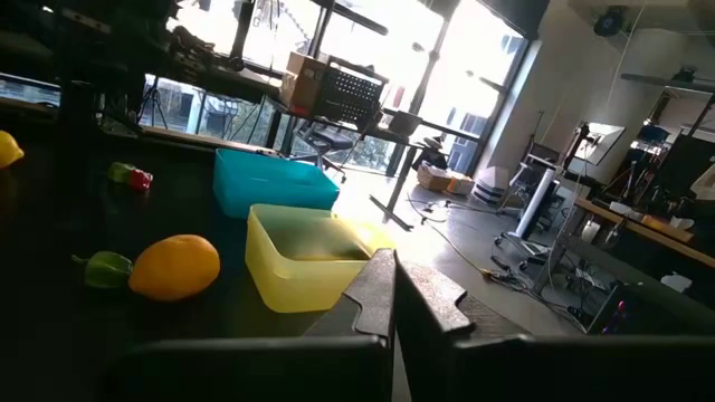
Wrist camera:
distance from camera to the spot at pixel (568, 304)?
Estimated at 284.6 centimeters.
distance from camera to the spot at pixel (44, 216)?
Estimated at 38.2 centimeters.
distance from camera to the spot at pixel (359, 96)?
Estimated at 241.3 centimeters.
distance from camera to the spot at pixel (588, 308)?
Estimated at 278.3 centimeters.
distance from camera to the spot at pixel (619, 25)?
Estimated at 439.9 centimeters.
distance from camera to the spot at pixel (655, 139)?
Estimated at 299.1 centimeters.
